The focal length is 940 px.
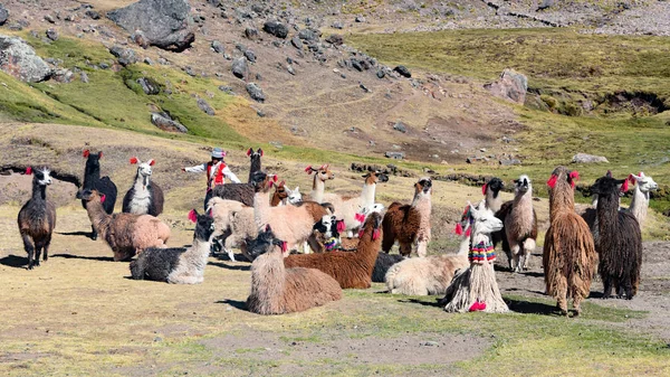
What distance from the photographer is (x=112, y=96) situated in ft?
154

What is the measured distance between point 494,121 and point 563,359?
51.2 m

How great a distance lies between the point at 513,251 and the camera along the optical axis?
64.0 feet

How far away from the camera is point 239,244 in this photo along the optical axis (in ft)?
61.3

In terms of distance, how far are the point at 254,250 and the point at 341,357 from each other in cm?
359

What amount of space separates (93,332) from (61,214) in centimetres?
1358

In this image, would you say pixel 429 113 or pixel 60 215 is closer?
pixel 60 215

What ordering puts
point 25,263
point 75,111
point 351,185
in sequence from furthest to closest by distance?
point 75,111
point 351,185
point 25,263

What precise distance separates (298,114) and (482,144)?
10737 mm

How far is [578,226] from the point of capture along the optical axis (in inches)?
534

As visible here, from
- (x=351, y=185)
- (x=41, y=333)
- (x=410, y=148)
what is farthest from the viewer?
(x=410, y=148)

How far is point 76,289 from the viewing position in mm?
14805

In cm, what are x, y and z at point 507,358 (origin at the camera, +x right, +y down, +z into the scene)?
(192, 189, 1045)

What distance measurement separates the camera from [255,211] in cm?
1755

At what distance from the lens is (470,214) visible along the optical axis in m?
13.7

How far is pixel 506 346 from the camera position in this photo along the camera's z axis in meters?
11.0

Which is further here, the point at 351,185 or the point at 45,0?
the point at 45,0

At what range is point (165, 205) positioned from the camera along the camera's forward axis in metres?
26.5

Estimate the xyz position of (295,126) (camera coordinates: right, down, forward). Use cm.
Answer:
(-213, -331, 5053)

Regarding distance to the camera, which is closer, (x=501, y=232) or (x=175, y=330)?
(x=175, y=330)

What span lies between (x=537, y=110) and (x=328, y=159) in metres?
34.3

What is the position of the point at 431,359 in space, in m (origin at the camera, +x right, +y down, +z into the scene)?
(1.08, 1.91, 10.47)

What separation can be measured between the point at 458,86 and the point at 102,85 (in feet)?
94.2
